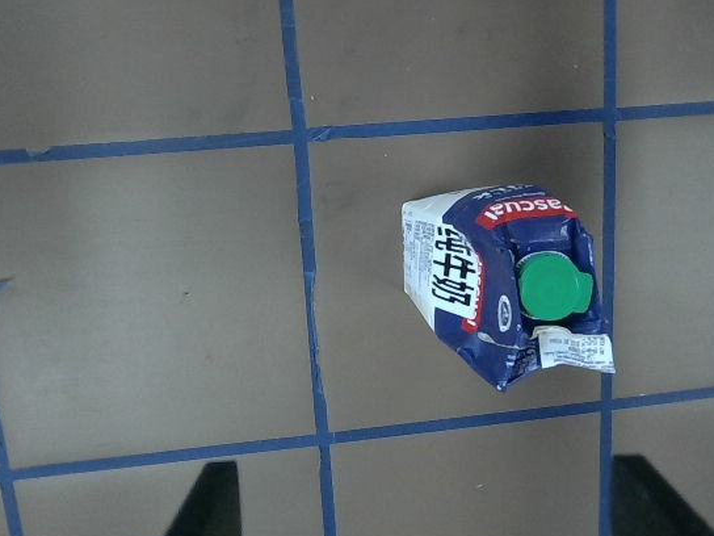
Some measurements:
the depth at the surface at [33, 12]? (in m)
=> 0.413 m
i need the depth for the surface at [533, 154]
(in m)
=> 0.461 m
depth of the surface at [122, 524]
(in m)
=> 0.495 m
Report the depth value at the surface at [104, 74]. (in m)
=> 0.424 m
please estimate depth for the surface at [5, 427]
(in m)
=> 0.471 m
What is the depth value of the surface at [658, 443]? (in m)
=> 0.521 m
